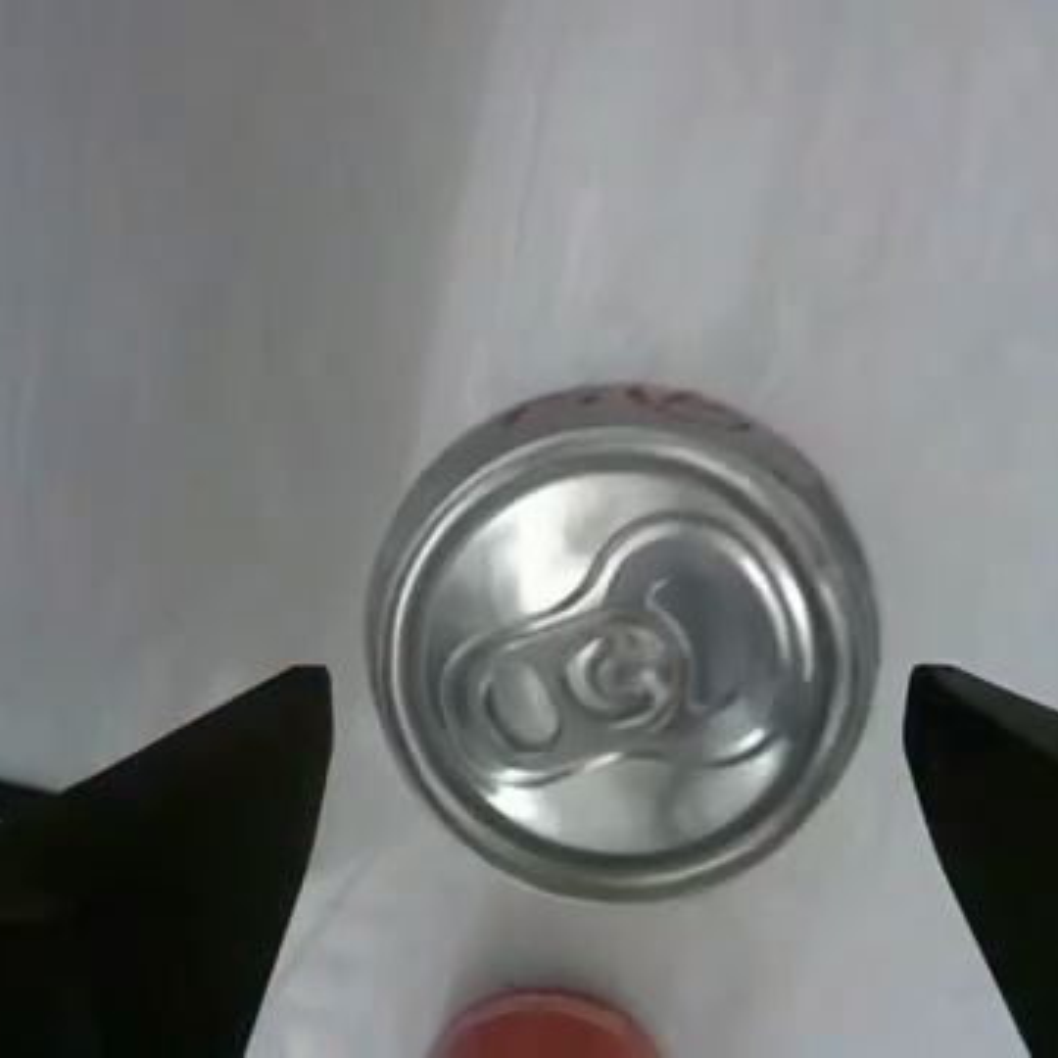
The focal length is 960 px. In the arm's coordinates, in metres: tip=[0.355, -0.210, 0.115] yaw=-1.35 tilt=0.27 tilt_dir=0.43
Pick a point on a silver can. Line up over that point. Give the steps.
Silver can: pixel (627, 627)
Spot straight below the gripper: (597, 588)
Offset right in the picture ≈ 0.006 m
Offset up in the picture ≈ -0.009 m
Picture right, in the arm's axes = (cos(yaw), sin(yaw)) = (cos(-1.35), sin(-1.35)) = (0.219, -0.976)
Picture up, in the arm's axes = (-sin(yaw), cos(yaw)) = (0.976, 0.219)
Move = offset right × picture right + offset up × picture up = 0.006 × (0.219, -0.976) + (-0.009) × (0.976, 0.219) = (-0.007, -0.008) m
New position = tip + move = (0.355, -0.210) + (-0.007, -0.008) = (0.348, -0.218) m
Length of the move = √((-0.007)² + (-0.008)²) = 0.011 m
Lined up already (within 0.02 m)? 0.011 < 0.02, so yes
